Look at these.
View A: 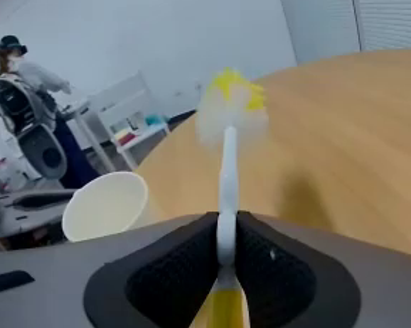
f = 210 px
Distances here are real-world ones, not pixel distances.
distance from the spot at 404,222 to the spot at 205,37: 224.0 centimeters.
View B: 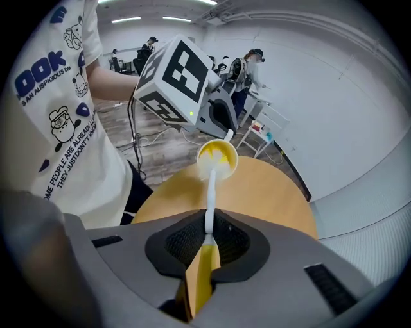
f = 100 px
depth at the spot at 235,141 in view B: 174.8 centimeters.
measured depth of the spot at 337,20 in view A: 89.1 centimeters.
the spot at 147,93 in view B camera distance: 7.4 centimeters.
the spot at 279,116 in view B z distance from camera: 94.0 centimeters.
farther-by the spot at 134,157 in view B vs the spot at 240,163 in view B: 68.4 centimeters.
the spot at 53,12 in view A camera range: 179.2 centimeters.
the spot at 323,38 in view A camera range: 115.1 centimeters.
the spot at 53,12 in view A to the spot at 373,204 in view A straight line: 303.3 centimeters.
